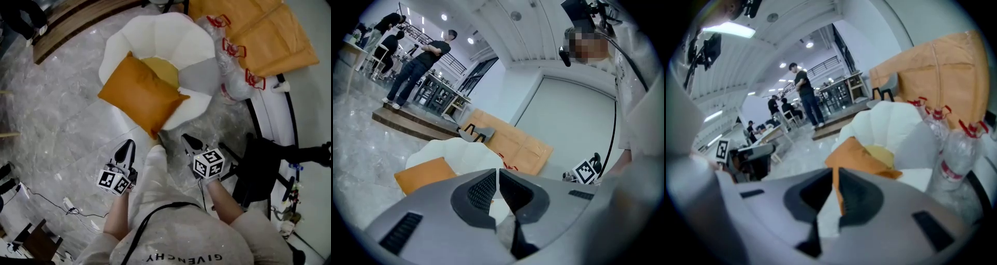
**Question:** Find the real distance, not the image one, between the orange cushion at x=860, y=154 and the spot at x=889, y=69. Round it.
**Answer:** Approx. 1.3m.

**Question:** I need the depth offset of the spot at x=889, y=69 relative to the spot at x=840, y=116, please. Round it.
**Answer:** Approx. -1.1m.

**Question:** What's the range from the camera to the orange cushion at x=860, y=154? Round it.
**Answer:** Approx. 0.4m.

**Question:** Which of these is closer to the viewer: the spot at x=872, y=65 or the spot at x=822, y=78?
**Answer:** The spot at x=872, y=65.

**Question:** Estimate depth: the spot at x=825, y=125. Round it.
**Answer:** Approx. 2.0m.

